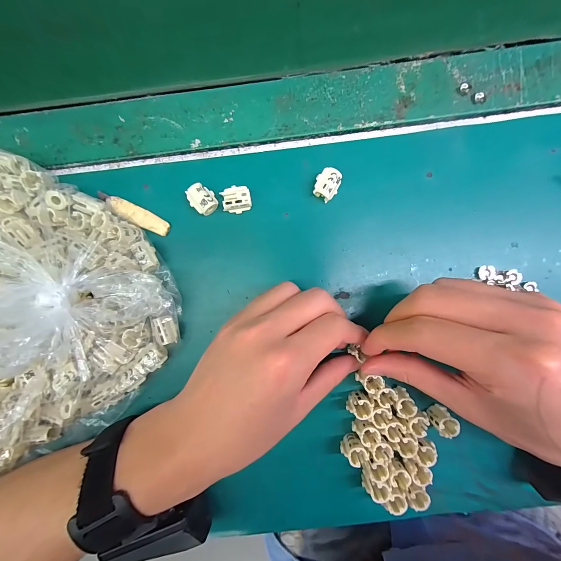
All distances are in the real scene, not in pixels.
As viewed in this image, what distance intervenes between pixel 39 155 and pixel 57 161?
1.4cm

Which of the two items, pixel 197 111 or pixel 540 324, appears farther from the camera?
pixel 197 111

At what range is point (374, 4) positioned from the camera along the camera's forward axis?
23.6cm

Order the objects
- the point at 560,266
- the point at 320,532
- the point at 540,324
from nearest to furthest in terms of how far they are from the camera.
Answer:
the point at 540,324 → the point at 560,266 → the point at 320,532

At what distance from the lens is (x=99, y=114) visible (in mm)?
225

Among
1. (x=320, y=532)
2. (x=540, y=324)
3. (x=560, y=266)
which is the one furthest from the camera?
(x=320, y=532)

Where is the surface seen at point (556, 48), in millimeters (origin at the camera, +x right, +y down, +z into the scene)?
(216, -181, 217)

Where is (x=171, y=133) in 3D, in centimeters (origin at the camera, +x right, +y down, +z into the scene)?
(-8.9, -12.0, 22.6)

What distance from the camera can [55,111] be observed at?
228 millimetres

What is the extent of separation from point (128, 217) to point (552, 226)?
1.105ft

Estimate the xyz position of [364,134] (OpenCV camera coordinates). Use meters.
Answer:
(0.068, -0.119, 0.226)

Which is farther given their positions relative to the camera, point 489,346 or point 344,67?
point 344,67

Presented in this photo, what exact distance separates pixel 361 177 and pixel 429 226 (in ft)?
0.222

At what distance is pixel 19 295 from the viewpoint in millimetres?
171

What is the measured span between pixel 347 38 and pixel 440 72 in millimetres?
81

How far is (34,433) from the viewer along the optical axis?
0.674 feet

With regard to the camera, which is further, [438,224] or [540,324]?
[438,224]

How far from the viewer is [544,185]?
0.724ft

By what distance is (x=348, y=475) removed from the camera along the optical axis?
22.0cm

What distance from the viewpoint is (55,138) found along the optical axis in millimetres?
227

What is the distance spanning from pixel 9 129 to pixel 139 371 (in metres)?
0.225

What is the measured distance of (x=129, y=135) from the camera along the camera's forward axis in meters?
0.226

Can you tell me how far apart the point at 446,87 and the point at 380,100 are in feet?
0.173
